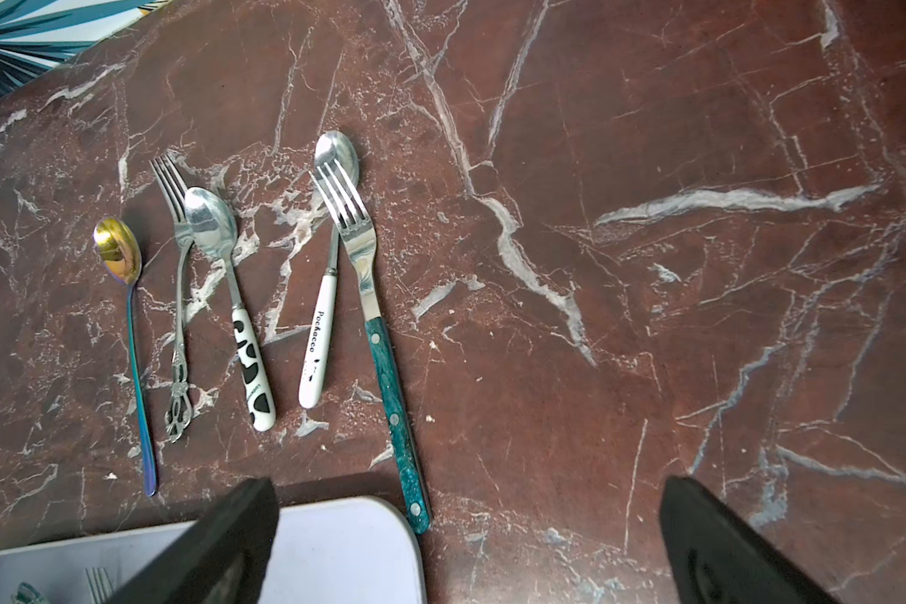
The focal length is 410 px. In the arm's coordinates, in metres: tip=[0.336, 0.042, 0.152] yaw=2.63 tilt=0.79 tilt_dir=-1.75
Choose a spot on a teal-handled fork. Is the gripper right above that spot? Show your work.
Teal-handled fork: at (337, 189)
Spot straight below the gripper: (545, 436)
Offset right in the image ≈ -0.135 m
Offset up in the image ≈ 0.145 m
Image right, in the arm's axes = (cos(yaw), sin(yaw)) = (cos(2.63), sin(2.63)) = (-0.872, 0.490)
Image up, in the arm's axes = (-sin(yaw), cos(yaw)) = (-0.490, -0.872)
Move = offset right × image right + offset up × image up = -0.135 × (-0.872, 0.490) + 0.145 × (-0.490, -0.872) = (0.047, -0.193) m
New position = tip + move = (0.336, 0.042) + (0.047, -0.193) = (0.383, -0.151) m
Distance to move = √(0.047² + (-0.193)²) = 0.199 m
Lined up (within 0.02 m)? 0.199 ≥ 0.02, so no
